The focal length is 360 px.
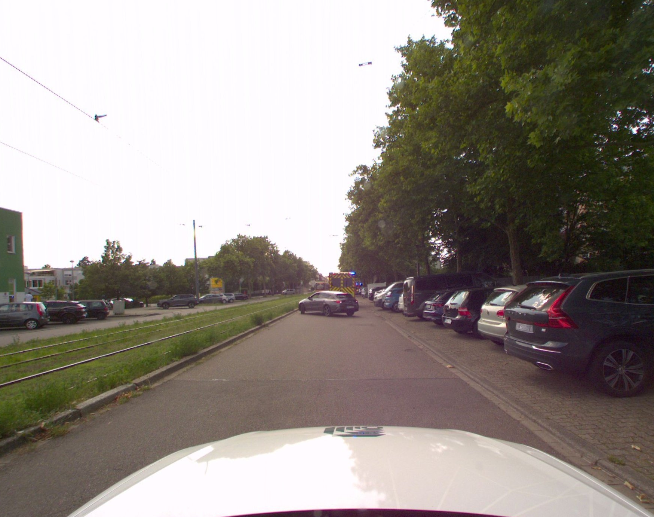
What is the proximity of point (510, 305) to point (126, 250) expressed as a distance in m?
47.4

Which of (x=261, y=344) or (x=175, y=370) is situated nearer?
(x=175, y=370)

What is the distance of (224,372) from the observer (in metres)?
6.78

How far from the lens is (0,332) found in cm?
2008

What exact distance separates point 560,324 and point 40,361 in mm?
10762

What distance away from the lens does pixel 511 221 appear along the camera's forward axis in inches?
753

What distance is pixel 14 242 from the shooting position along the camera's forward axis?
34.5 meters

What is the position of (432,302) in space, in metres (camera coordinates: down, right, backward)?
(1.63, 4.00, -13.34)

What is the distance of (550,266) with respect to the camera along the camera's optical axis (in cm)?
2505

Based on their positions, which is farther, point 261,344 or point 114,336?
point 114,336

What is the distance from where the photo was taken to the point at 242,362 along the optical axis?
7.65 m

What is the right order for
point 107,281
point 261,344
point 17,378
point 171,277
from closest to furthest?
point 17,378 → point 261,344 → point 107,281 → point 171,277

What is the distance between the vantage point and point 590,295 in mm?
4706

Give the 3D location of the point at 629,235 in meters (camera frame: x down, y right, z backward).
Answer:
(-1.44, 19.29, -22.07)

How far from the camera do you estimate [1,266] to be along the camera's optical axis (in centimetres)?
3301

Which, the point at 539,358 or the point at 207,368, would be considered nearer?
the point at 539,358

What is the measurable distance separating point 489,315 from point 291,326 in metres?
9.01

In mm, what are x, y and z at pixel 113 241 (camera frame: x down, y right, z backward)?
(-1783, -25130, -45060)

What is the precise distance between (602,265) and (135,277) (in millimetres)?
45385

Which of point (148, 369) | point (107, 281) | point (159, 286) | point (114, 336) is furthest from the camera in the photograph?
point (159, 286)

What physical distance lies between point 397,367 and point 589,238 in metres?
22.4

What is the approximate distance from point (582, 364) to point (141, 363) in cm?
729

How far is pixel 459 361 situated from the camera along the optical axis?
23.7 ft
